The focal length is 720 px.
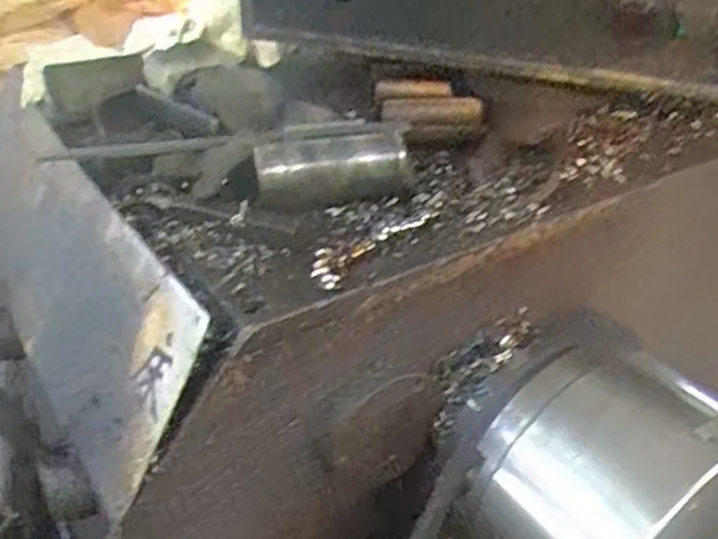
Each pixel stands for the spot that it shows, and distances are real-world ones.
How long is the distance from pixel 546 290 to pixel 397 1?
1.455ft

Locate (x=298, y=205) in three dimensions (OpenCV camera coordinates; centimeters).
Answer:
(-4.2, -4.5, 50.2)

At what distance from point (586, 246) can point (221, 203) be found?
0.944ft

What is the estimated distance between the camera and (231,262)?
0.465 meters

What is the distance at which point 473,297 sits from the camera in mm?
508

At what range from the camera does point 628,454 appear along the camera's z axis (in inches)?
16.50

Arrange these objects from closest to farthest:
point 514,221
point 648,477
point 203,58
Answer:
point 648,477 < point 514,221 < point 203,58

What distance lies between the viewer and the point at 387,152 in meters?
0.515

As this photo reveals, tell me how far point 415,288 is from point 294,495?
0.554 feet

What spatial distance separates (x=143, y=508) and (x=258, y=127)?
27.6 cm

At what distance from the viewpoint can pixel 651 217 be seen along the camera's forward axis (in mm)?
613

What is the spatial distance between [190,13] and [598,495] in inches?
27.89

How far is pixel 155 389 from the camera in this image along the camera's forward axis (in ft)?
1.384

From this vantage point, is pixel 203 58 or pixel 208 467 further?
pixel 203 58

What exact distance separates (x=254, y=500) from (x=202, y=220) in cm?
19.1

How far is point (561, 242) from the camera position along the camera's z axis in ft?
1.772

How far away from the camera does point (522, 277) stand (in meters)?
0.534

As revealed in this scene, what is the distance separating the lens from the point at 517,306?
55.2 cm

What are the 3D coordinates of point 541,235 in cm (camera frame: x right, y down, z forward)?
(13.2, -2.5, 52.0)

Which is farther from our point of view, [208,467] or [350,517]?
[350,517]

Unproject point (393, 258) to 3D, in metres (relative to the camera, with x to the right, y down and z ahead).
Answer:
(0.023, -0.007, 0.476)

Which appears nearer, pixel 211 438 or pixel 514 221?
pixel 211 438

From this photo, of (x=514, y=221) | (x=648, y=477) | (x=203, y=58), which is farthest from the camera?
(x=203, y=58)
